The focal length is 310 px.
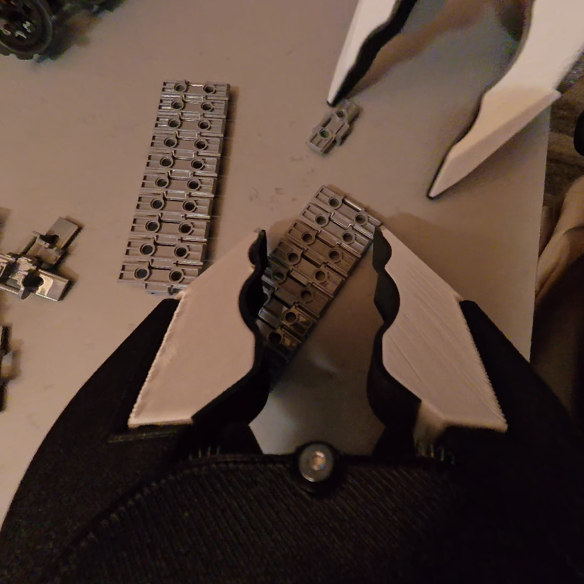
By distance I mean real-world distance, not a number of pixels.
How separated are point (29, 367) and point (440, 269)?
19.9cm

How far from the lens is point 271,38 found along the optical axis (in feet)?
0.61

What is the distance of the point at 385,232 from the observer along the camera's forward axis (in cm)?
12.3

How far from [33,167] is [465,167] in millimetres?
225

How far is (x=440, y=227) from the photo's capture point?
0.16 metres

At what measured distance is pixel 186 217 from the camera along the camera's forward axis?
0.519ft

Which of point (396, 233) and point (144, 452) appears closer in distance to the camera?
point (144, 452)

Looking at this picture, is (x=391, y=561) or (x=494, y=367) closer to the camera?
(x=391, y=561)

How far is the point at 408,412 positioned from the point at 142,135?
0.631 feet

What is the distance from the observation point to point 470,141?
127 millimetres

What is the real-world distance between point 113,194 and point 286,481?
17.1 centimetres

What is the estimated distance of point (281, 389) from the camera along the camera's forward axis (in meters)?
0.15

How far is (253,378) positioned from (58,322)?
0.430ft

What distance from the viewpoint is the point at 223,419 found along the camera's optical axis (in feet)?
0.23

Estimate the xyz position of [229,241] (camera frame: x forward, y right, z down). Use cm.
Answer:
(16.2, -3.1, -2.7)

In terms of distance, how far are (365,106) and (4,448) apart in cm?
24.2

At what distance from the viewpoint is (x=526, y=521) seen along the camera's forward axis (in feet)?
0.15

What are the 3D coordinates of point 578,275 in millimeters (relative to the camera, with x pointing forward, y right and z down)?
(200, 206, -12)

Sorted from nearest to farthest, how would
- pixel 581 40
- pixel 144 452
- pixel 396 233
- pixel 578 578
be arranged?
pixel 578 578 → pixel 144 452 → pixel 581 40 → pixel 396 233

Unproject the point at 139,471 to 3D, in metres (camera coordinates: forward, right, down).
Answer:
(0.060, -0.026, 0.031)

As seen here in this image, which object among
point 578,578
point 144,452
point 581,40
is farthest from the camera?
point 581,40

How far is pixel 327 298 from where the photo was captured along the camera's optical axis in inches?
5.84
